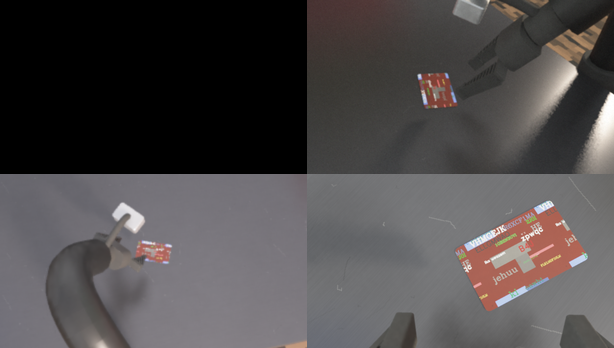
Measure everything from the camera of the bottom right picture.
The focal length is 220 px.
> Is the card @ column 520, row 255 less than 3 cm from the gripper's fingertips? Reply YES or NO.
NO
